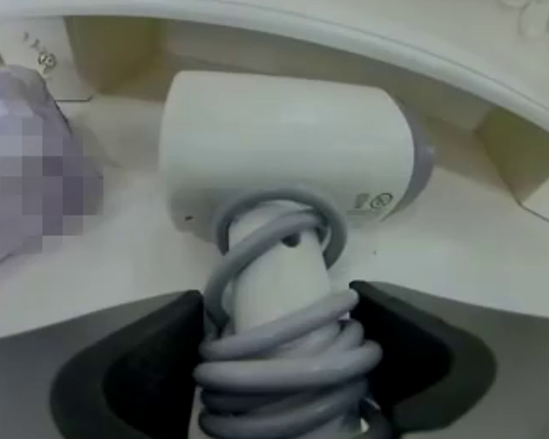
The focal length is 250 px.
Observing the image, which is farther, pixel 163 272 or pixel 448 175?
pixel 448 175

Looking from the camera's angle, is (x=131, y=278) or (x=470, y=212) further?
(x=470, y=212)

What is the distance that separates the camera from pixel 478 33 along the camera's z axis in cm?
14.4

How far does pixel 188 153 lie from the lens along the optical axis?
0.258 ft

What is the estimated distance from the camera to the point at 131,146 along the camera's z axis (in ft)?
0.48

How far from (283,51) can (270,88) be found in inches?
5.62

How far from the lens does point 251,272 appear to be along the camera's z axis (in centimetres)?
8.4

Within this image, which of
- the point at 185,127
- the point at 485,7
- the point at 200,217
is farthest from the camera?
the point at 485,7

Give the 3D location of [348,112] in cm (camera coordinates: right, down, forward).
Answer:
(2.8, -3.9, 8.7)

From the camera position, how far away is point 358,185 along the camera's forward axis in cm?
10.5

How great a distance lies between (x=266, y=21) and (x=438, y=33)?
0.548 ft

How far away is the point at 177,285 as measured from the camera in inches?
4.44

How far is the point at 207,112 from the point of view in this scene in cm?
7.9

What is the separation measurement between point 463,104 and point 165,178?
27.5 cm

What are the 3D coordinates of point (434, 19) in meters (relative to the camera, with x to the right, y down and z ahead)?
(0.133, -0.155, 0.145)

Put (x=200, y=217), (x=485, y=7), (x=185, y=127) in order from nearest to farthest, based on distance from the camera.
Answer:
(x=185, y=127) → (x=200, y=217) → (x=485, y=7)

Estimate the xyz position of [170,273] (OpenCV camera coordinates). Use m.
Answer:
(-0.047, 0.026, 0.115)

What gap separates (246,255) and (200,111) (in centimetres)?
5.0

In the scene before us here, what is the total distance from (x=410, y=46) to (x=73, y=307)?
7.89 inches

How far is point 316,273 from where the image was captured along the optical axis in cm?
8.5

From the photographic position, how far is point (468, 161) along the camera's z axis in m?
0.20

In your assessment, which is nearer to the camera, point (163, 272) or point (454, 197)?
point (163, 272)

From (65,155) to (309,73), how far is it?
199mm
